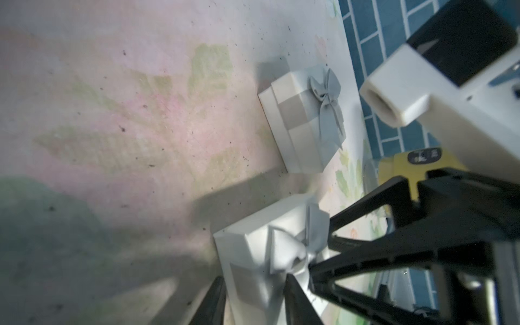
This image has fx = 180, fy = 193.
> Report the white jewelry box at (247, 270)'s offset above or below the gripper's aim line in the gripper frame. Use a full sentence.
According to the wrist camera, the white jewelry box at (247, 270) sits relative to the claw's center line at 0.006 meters up.
